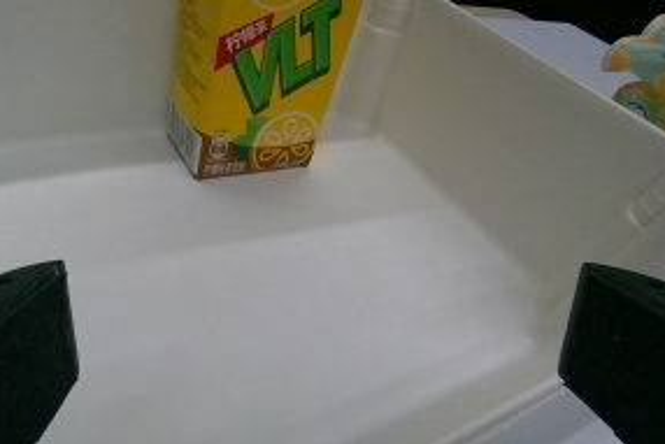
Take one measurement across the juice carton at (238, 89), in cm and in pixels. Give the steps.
Actual size ≈ 7.1 cm
Endpoints: (173, 89), (331, 89)
Size in pixels = 331 - 173 = 158 px
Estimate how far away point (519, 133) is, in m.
0.228
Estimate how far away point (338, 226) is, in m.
0.235
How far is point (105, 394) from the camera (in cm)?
15.6
